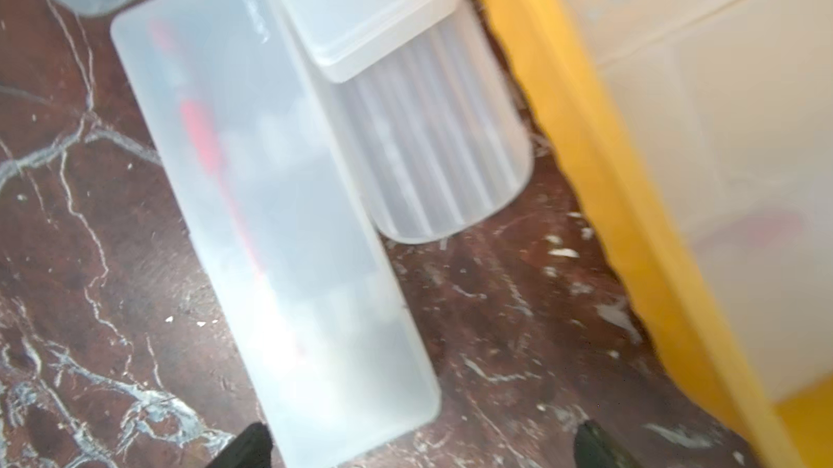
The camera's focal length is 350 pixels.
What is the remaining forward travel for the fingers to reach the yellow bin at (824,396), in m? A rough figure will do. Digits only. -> 0.03
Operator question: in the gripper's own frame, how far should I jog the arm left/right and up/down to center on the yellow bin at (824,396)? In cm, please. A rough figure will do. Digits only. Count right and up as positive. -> [15, -2]
